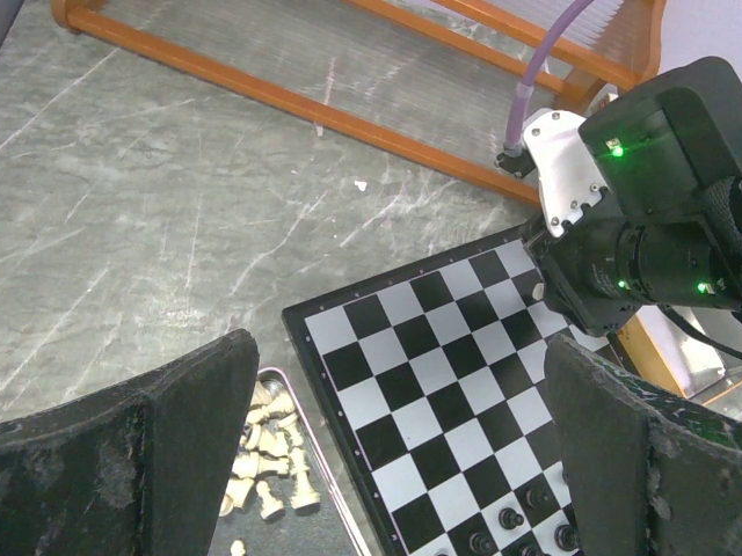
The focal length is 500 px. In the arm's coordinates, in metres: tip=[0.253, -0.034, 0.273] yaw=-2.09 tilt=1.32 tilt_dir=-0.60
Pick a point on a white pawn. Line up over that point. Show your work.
White pawn: at (271, 506)
Spot straight below the gripper: (310, 439)
Gap right in the image ~ -0.023 m
Gap up in the image ~ -0.047 m
Image right, in the arm's axes = (cos(yaw), sin(yaw)) = (cos(-2.09), sin(-2.09)) = (-0.496, -0.868)
Image up, in the arm's axes = (-sin(yaw), cos(yaw)) = (0.868, -0.496)
Move = gap right * image right + gap up * image up = -0.023 * (-0.496, -0.868) + (-0.047) * (0.868, -0.496) = (-0.029, 0.043) m
New position = tip + move = (0.253, -0.034) + (-0.029, 0.043) = (0.224, 0.009) m
Length of the move = sqrt((-0.029)**2 + 0.043**2) = 0.052 m
Lined up before moving (within 0.02 m)? 0.052 >= 0.02, so no
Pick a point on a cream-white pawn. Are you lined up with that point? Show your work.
Cream-white pawn: at (306, 497)
Spot straight below the gripper: (310, 439)
Gap right in the image ~ 0.001 m
Gap up in the image ~ -0.040 m
Image right, in the arm's axes = (cos(yaw), sin(yaw)) = (cos(-2.09), sin(-2.09)) = (-0.496, -0.868)
Image up, in the arm's axes = (-sin(yaw), cos(yaw)) = (0.868, -0.496)
Move = gap right * image right + gap up * image up = 0.001 * (-0.496, -0.868) + (-0.040) * (0.868, -0.496) = (-0.035, 0.019) m
New position = tip + move = (0.253, -0.034) + (-0.035, 0.019) = (0.218, -0.015) m
Length of the move = sqrt((-0.035)**2 + 0.019**2) = 0.040 m
Lined up (within 0.02 m)? 0.040 >= 0.02, so no
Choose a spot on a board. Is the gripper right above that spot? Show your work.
Board: at (419, 342)
Spot straight below the gripper: (310, 439)
Gap right in the image ~ 0.081 m
Gap up in the image ~ 0.082 m
Image right, in the arm's axes = (cos(yaw), sin(yaw)) = (cos(-2.09), sin(-2.09)) = (-0.496, -0.868)
Image up, in the arm's axes = (-sin(yaw), cos(yaw)) = (0.868, -0.496)
Move = gap right * image right + gap up * image up = 0.081 * (-0.496, -0.868) + 0.082 * (0.868, -0.496) = (0.031, -0.111) m
New position = tip + move = (0.253, -0.034) + (0.031, -0.111) = (0.284, -0.145) m
Length of the move = sqrt(0.031**2 + (-0.111)**2) = 0.115 m
Lined up (within 0.02 m)? 0.115 >= 0.02, so no
